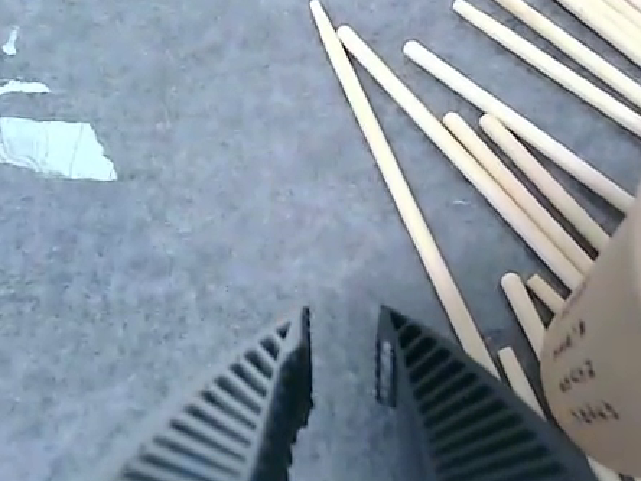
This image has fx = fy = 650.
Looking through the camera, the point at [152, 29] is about 22.8 centimeters away.
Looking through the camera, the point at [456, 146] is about 20.6 centimeters away.
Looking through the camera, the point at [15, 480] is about 17.9 centimeters away.
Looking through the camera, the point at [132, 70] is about 22.3 centimeters away.
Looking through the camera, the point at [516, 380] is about 18.0 centimeters away.
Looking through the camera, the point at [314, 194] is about 20.5 centimeters away.
